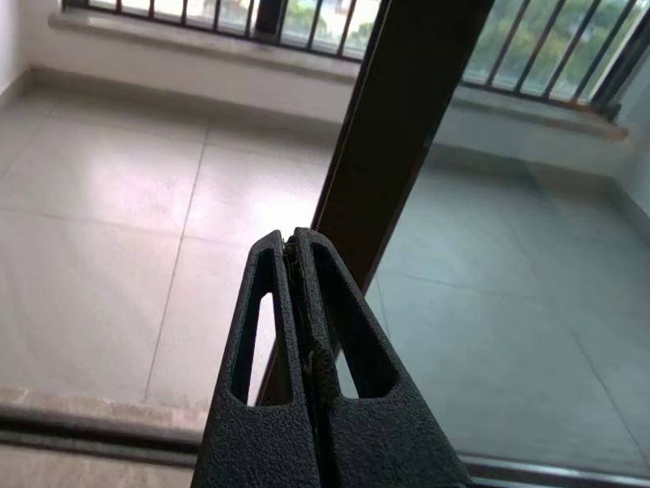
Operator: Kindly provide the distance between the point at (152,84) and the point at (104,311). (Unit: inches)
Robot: 46.7 inches.
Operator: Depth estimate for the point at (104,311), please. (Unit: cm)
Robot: 125.5 centimeters.
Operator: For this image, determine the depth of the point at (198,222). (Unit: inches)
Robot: 64.3 inches.
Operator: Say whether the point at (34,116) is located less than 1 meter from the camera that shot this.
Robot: No.
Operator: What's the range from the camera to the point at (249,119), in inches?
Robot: 86.4 inches.
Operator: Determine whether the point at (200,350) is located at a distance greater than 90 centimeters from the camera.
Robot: Yes.
